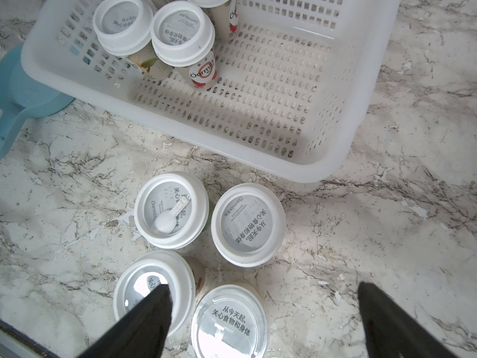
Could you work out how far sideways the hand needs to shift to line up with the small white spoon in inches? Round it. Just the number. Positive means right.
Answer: -4
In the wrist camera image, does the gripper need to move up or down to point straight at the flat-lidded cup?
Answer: down
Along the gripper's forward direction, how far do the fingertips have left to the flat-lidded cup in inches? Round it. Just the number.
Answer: 2
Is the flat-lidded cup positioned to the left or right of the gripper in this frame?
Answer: left
